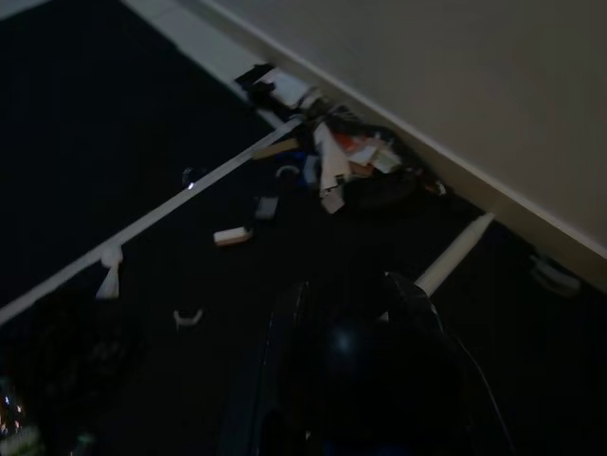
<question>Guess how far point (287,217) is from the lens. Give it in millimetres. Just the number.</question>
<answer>971</answer>
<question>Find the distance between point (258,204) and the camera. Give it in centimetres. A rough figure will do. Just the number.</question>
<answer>99</answer>
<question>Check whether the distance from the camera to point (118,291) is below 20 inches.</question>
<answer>No.</answer>
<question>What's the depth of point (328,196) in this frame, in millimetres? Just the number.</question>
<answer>975</answer>
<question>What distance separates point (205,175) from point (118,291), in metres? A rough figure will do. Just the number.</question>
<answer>0.37</answer>
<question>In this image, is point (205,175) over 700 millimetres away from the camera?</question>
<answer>Yes.</answer>
